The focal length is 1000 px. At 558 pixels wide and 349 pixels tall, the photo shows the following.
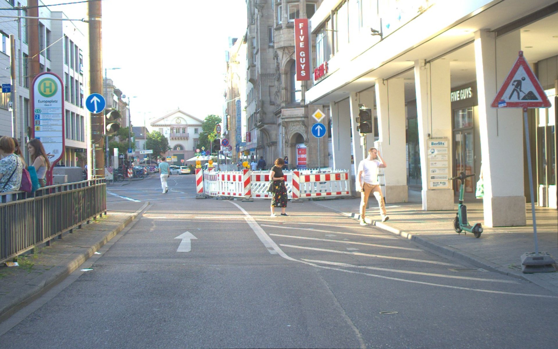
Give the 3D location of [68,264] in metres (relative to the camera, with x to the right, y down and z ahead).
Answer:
(-2.87, 1.28, 13.70)

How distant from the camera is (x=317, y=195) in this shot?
124 feet

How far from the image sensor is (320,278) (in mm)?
13391

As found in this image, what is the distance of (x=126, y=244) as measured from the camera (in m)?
18.3

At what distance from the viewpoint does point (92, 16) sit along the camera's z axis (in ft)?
97.4

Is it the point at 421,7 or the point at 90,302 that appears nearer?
the point at 90,302

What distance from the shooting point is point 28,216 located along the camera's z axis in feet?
45.1

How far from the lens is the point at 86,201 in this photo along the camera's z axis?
65.6ft

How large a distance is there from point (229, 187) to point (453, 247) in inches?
916

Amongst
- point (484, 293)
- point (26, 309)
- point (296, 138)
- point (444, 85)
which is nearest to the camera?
point (26, 309)

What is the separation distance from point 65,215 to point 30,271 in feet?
14.9

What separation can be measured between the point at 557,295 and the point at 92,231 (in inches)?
421

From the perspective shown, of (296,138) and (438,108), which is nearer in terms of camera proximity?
(438,108)

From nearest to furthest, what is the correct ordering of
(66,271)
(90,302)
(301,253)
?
1. (90,302)
2. (66,271)
3. (301,253)

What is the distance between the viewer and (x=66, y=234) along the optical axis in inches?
682

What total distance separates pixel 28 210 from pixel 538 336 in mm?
7594

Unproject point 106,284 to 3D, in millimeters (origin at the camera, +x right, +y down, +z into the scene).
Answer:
(-2146, 1419, 12516)

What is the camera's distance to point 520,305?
1088 centimetres

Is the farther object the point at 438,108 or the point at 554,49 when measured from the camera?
the point at 438,108

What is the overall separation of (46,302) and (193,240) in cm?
859

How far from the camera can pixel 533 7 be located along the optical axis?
17.8 meters

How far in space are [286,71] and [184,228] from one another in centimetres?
5306

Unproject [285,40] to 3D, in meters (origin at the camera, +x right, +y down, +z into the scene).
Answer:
(0.59, -8.96, 69.02)
